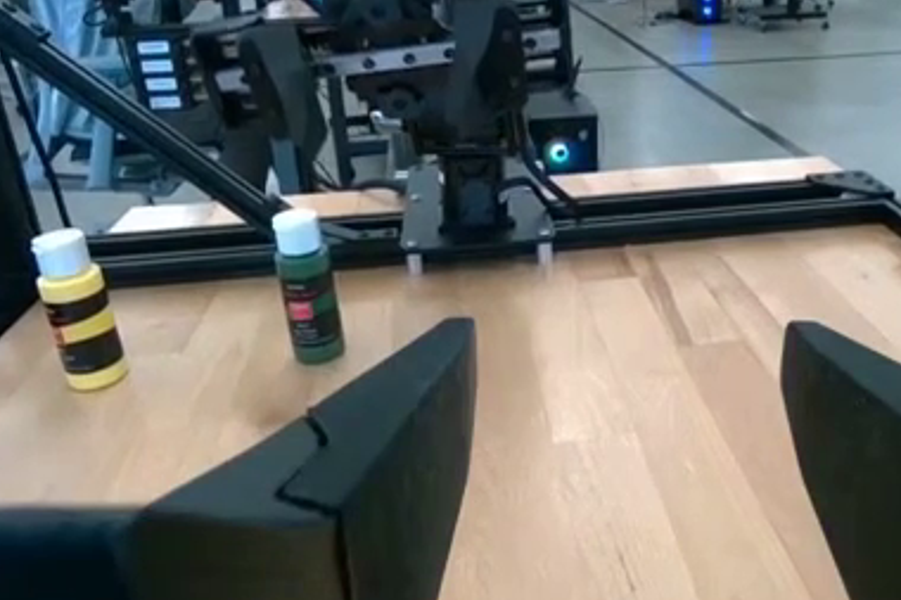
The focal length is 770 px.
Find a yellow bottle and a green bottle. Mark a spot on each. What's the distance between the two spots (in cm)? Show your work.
Yellow bottle: pixel (72, 283), depth ≈ 45.8 cm
Green bottle: pixel (302, 262), depth ≈ 48.0 cm
Gap across the image ≈ 13.2 cm
Depth gap = 48.0 - 45.8 = 2.2 cm
Straight-line distance = sqrt(gap across the image^2 + depth gap^2) = sqrt(13.2^2 + 2.2^2) = 13.4 cm
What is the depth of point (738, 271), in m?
0.617
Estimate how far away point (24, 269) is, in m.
0.589
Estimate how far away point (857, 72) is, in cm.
487.1
